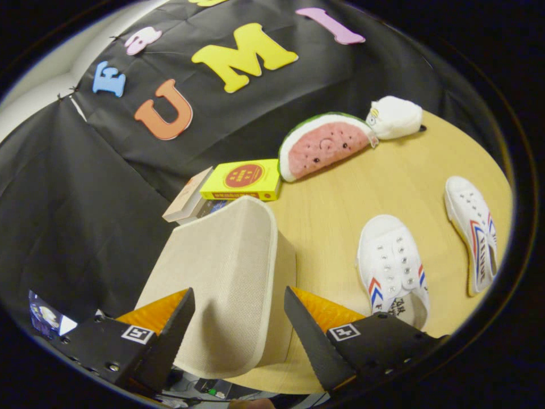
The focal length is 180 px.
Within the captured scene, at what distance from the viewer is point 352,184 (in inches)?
16.43

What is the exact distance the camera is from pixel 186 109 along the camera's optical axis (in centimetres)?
65.8

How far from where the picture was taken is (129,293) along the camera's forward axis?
0.645m

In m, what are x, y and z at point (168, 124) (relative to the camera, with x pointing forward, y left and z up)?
(0.710, 0.488, 0.459)

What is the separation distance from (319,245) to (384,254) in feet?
0.451

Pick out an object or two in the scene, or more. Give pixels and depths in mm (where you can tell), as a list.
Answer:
- beige fabric storage box (227, 267)
- small white plush (394, 116)
- yellow carton (244, 179): 555 mm
- watermelon-slice plush (323, 145): 440 mm

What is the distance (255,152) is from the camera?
783 millimetres

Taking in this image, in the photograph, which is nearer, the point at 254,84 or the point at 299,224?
the point at 299,224

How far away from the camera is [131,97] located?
58.1cm

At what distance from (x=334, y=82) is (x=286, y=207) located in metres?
0.592

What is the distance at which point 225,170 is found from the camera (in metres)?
0.628

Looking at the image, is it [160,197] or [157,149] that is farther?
[160,197]

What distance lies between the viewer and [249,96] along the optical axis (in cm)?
61.3

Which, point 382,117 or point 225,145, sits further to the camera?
point 225,145

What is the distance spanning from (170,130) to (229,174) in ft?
1.581

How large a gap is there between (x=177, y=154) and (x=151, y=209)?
41.4 centimetres

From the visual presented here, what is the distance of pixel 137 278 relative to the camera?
0.720 meters

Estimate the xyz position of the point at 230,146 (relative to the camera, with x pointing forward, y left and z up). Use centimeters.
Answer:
(77.5, 18.3, 30.1)
